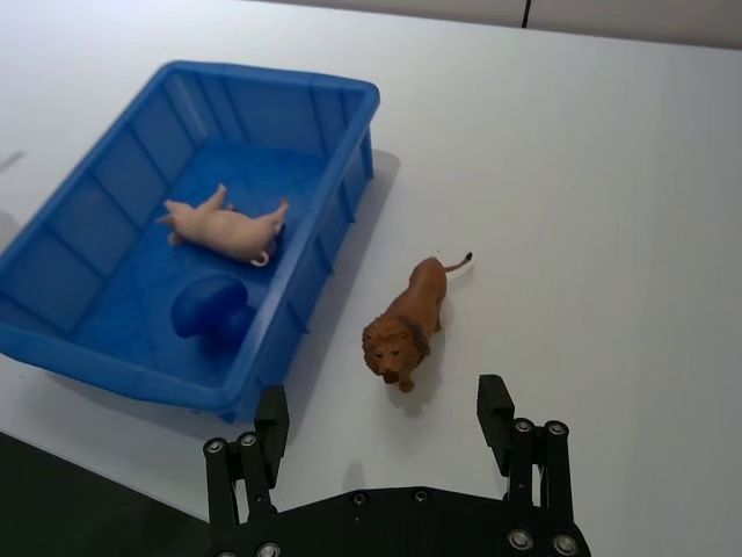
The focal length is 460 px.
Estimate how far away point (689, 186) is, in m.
0.334
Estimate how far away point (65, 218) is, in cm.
29.2
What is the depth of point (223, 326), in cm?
27.5
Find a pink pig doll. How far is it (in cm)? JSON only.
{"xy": [226, 230], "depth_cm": 30.8}
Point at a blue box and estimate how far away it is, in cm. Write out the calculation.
Pixel: (329, 93)
Endpoints: (72, 172), (328, 277)
Apparent span = √((328 - 72)² + (277 - 172)²) = 277 px
True span ≈ 18.2 cm
Distance = focal length · true span / apparent span = 460 · 18.2 / 277 = 30.2 cm
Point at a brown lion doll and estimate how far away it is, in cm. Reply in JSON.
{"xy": [407, 320], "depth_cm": 23.2}
